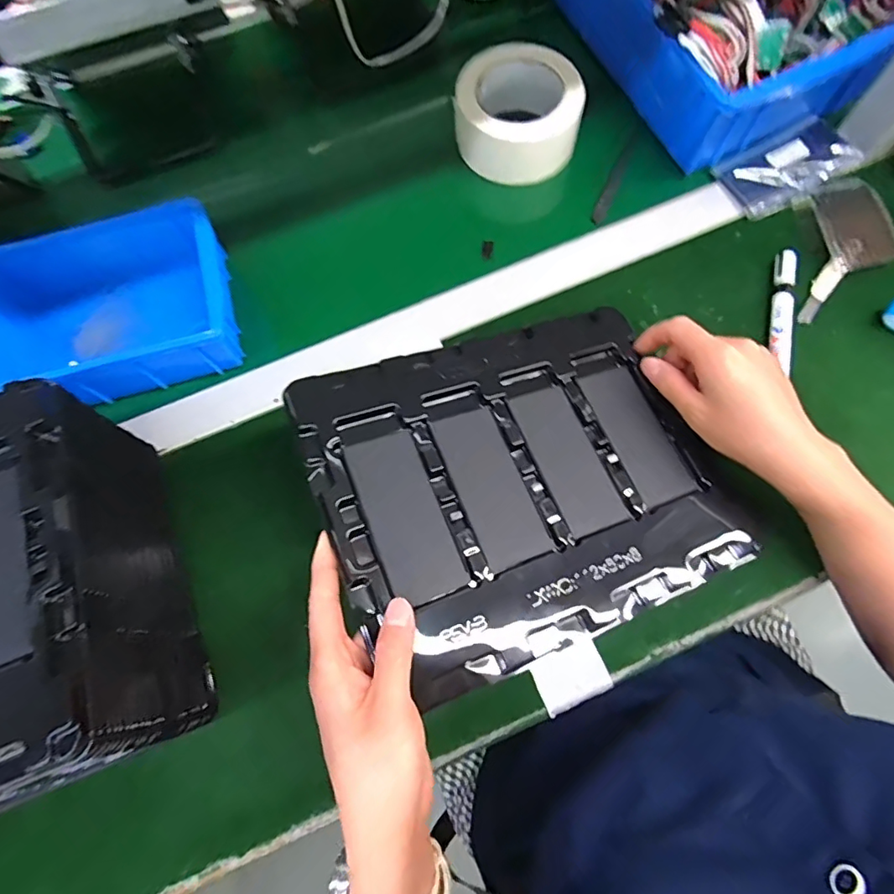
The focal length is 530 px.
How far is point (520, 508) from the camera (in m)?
0.353
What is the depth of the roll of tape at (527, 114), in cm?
48.8
